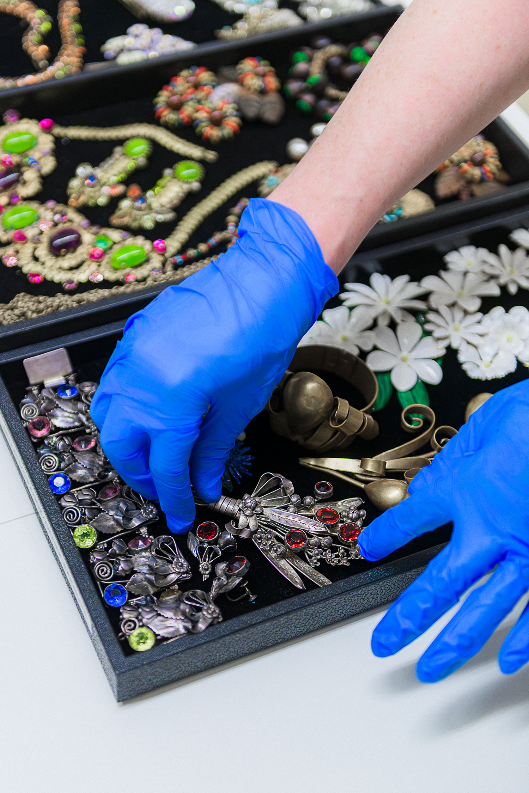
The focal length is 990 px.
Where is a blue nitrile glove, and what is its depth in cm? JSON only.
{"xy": [209, 360], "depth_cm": 47.4}
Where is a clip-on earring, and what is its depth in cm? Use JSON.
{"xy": [209, 545], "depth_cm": 50.2}
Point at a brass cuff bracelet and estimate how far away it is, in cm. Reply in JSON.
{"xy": [319, 403], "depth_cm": 52.4}
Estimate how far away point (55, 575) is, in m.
0.50
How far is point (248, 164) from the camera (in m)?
0.70
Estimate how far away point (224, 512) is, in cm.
51.5
